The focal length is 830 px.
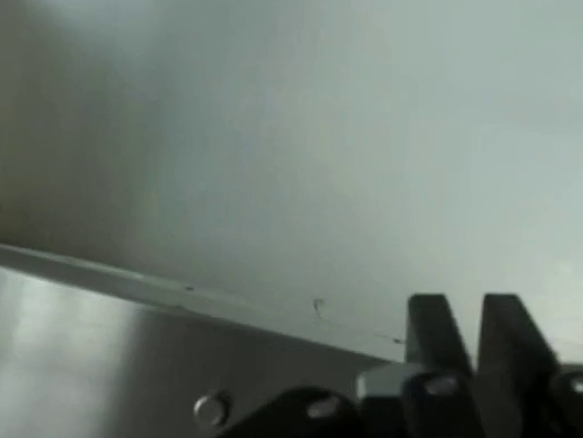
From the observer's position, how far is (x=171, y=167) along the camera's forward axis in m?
0.756

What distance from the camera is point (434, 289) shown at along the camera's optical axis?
703 millimetres

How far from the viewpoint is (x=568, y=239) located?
69.7 centimetres

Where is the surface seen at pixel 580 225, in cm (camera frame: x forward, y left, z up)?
(69.9, -24.5, -0.6)

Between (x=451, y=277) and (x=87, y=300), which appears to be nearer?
(x=87, y=300)

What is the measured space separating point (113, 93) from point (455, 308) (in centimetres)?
36.9

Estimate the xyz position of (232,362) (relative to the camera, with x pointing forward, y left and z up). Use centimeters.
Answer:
(22.5, 1.6, -3.9)

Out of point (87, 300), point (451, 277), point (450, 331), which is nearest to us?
point (450, 331)

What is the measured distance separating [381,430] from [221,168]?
0.636 m

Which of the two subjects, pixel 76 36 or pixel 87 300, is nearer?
pixel 87 300

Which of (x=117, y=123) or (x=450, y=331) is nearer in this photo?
(x=450, y=331)

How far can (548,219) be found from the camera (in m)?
0.703

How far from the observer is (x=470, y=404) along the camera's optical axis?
122 mm

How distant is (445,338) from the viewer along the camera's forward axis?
0.146m

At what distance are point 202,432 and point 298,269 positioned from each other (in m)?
0.498

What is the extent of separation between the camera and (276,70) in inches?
29.97

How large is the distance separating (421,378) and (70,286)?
0.446ft

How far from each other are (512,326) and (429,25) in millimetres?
635

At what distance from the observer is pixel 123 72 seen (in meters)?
0.780

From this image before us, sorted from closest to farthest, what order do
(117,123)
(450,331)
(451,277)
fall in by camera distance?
(450,331)
(451,277)
(117,123)

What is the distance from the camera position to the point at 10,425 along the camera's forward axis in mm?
235

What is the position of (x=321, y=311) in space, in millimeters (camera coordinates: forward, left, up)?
(712, -27, -80)

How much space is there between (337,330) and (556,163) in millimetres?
237
